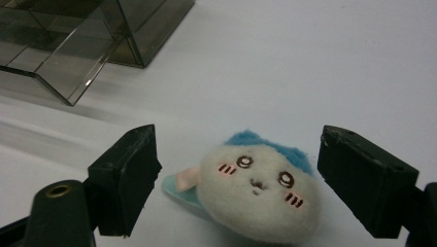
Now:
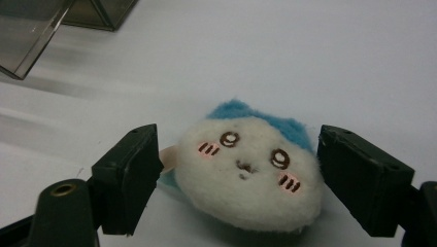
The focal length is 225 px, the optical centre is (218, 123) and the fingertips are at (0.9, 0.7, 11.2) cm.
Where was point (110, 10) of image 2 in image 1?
[143, 51]
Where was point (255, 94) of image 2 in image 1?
[264, 128]
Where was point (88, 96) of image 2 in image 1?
[119, 122]
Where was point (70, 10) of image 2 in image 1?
[114, 52]
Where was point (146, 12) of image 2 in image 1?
[171, 54]
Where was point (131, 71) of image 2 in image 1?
[157, 102]
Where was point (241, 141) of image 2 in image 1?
[254, 164]
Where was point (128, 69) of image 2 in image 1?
[154, 101]
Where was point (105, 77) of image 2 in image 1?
[134, 107]
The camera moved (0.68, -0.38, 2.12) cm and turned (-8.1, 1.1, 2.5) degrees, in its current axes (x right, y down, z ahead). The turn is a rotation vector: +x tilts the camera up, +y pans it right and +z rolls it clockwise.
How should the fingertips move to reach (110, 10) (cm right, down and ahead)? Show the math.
Same point in image 1: (143, 51)
Lens distortion: small
Corrected for the turn = (143, 51) rotated by (8.1, -1.1, -2.5) degrees = (130, 17)
Shift in x = 130 - 110 = 20 px
Pixels from centre = 130 - 218 = -88 px
Depth = (focal length · move right - pixels from centre · move ahead) / shift = (225 · 0.68 - (-88) · 2.12) / 20 = (153 - (-186.56)) / 20 = 339.56 / 20 = 17.0 cm
Right of the camera = (x - centre x) · depth / focal length = (110 - 218) · 17.0 / 225 = -8.2 cm
Down from the camera = (y - centre y) · depth / focal length = (10 - 123) · 17.0 / 225 = -8.5 cm
From the fingertips = (right, down, depth) - fingertips = (-8.2, -8.5, 17.0) - (0.9, 0.7, 11.2) = (-9.1, -9.2, 5.8) cm
Between the fingers? no
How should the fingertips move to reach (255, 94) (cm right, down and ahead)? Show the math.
Same point in image 1: (264, 128)
Lens distortion: small
Corrected for the turn = (264, 128) rotated by (8.1, -1.1, -2.5) degrees = (259, 94)
Shift in x = 259 - 255 = 4 px, too small to triangulate
Depth ≈ 14.1 cm
Right of the camera = (x - centre x) · depth / focal length = (255 - 218) · 14.1 / 225 = 2.3 cm
Down from the camera = (y - centre y) · depth / focal length = (94 - 123) · 14.1 / 225 = -1.8 cm
From the fingertips = (right, down, depth) - fingertips = (2.3, -1.8, 14.1) - (0.9, 0.7, 11.2) = (1.4, -2.5, 2.9) cm
Between the fingers? no
